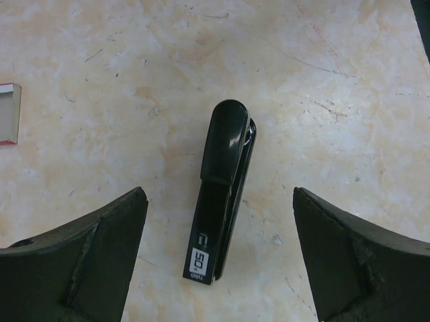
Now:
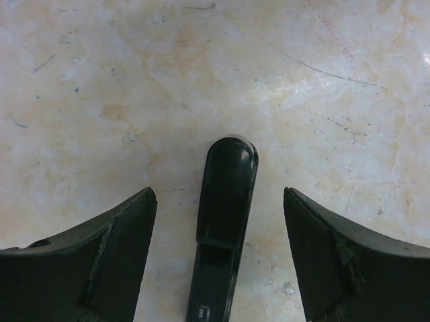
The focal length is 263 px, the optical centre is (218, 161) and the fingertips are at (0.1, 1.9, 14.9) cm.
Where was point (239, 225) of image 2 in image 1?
[233, 163]
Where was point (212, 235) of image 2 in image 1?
[212, 172]
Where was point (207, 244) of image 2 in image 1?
[208, 180]
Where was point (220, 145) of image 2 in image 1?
[222, 104]
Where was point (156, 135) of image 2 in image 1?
[175, 111]
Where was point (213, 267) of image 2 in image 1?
[212, 200]
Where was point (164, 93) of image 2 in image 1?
[184, 79]
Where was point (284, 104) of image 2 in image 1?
[279, 90]
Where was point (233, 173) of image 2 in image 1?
[231, 124]
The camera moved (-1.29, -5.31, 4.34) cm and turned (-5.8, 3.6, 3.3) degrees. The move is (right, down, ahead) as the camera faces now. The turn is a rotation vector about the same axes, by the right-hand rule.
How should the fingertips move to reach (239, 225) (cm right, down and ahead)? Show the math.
Match in image 1: (233, 163)
Lens distortion: small
Corrected for the turn = (233, 163) rotated by (5.8, -3.6, -3.3) degrees = (216, 136)
Shift in y = 136 - 225 = -89 px
Pixels from centre = 136 - 161 = -25 px
Depth = (focal length × move down - pixels from centre × move ahead) / shift = (263 × (-5.31) - (-25) × 4.34) / (-89) = (-1396.53 - (-108.5)) / (-89) = -1288.03 / (-89) = 14.5 cm
Right of the camera = (x - centre x) × depth / focal length = (239 - 218) × 14.5 / 263 = 1.2 cm
Down from the camera = (y - centre y) × depth / focal length = (225 - 161) × 14.5 / 263 = 3.5 cm
From the fingertips = (right, down, depth) - fingertips = (1.2, 3.5, 14.5) - (0.1, 1.9, 14.9) = (1.1, 1.6, -0.4) cm
If I closed now, would that point be between the fingertips? yes
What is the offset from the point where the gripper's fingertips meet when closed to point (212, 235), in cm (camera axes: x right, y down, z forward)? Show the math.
Match in image 1: (212, 172)
Lens distortion: small
Corrected for the turn = (212, 172) rotated by (5.8, -3.6, -3.3) degrees = (195, 146)
Shift in y = 146 - 235 = -89 px
Pixels from centre = 146 - 161 = -15 px
Depth = (focal length × move down - pixels from centre × move ahead) / shift = (263 × (-5.31) - (-15) × 4.34) / (-89) = (-1396.53 - (-65.1)) / (-89) = -1331.43 / (-89) = 15.0 cm
Right of the camera = (x - centre x) × depth / focal length = (212 - 218) × 15.0 / 263 = -0.3 cm
Down from the camera = (y - centre y) × depth / focal length = (235 - 161) × 15.0 / 263 = 4.2 cm
From the fingertips = (right, down, depth) - fingertips = (-0.3, 4.2, 15.0) - (0.1, 1.9, 14.9) = (-0.4, 2.3, 0.1) cm
If I closed now, would that point be between the fingertips? maybe
